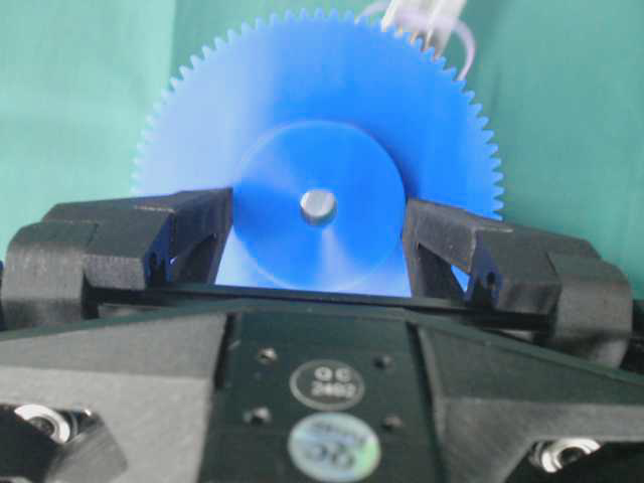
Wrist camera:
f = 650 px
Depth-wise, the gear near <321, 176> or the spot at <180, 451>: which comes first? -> The spot at <180, 451>.
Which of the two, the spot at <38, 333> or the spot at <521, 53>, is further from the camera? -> The spot at <521, 53>.
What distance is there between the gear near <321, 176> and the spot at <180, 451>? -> About 10.7 cm.
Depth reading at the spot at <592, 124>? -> About 32.7 cm.
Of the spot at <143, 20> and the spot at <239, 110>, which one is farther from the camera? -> The spot at <143, 20>.
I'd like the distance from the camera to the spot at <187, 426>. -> About 8.3 cm.
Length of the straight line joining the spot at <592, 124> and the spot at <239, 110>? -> About 22.1 cm.
